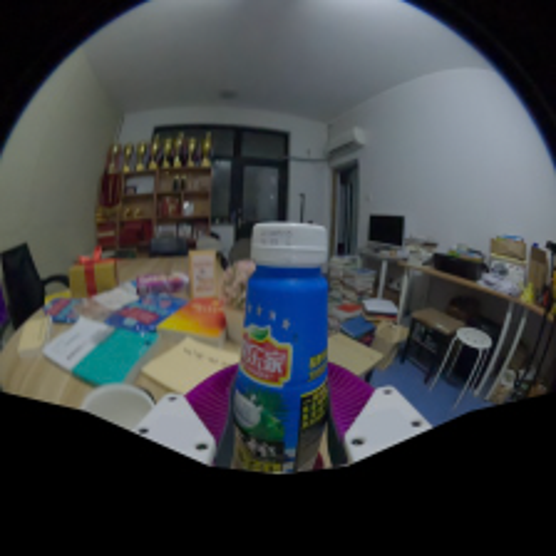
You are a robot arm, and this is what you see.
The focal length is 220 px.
Input: If a horizontal line swept up the image from its bottom edge, which would it touch first, the white cap at column 289, row 244 or the blue bottle at column 286, row 336?
Output: The blue bottle
Input: Which would a tape measure from the camera show a bigger reading for, the dark doorway at column 261, row 187 or the blue bottle at column 286, row 336?
Output: The dark doorway
